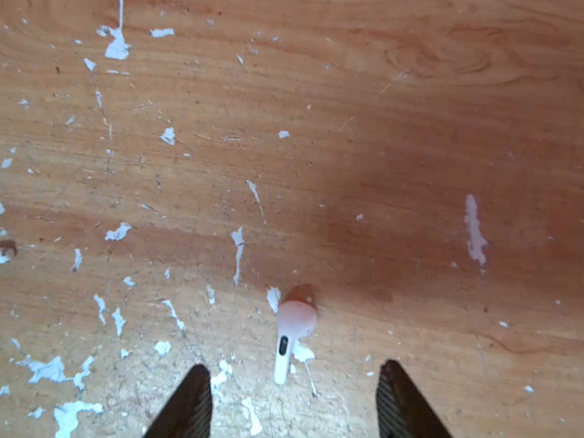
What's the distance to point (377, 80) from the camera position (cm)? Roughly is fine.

Roughly 16 cm.

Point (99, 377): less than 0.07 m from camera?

Nope.

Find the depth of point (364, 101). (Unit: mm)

Roughly 156 mm.

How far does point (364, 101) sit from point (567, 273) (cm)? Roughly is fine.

Roughly 11 cm.

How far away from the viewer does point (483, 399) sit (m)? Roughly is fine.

Roughly 0.16 m.

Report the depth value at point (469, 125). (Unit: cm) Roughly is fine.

Roughly 16 cm.

